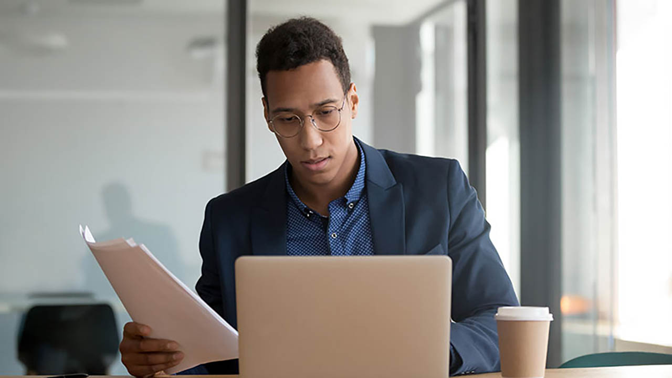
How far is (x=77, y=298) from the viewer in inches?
129

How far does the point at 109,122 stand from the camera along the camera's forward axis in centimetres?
338

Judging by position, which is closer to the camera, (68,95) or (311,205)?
(311,205)

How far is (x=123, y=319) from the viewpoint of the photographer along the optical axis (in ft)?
10.9

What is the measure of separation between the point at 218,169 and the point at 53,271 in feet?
2.78

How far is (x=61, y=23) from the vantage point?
3.37 metres

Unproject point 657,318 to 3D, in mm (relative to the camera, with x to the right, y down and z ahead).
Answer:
(1192, 482, 2779)

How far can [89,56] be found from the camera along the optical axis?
3385 millimetres

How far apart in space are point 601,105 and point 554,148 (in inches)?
17.5

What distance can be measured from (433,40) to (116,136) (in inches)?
63.7

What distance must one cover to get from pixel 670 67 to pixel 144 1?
2247mm

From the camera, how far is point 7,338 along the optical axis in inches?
127

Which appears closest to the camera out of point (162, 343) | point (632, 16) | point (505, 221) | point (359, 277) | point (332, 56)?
point (359, 277)

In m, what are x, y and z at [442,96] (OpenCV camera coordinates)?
(0.54, -0.47, 3.79)

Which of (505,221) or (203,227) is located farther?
(505,221)

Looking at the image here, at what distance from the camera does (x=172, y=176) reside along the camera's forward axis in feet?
11.2

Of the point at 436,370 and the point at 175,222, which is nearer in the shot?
the point at 436,370

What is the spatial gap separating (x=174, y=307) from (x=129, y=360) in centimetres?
19

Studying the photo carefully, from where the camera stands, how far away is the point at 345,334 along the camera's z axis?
104cm

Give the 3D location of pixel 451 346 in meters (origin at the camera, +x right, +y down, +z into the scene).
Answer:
(0.20, 0.27, 1.29)

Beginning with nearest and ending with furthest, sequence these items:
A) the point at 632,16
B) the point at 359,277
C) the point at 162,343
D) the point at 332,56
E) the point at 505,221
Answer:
the point at 359,277, the point at 162,343, the point at 332,56, the point at 632,16, the point at 505,221

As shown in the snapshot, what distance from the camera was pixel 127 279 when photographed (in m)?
1.24

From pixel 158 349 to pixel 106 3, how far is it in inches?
98.0
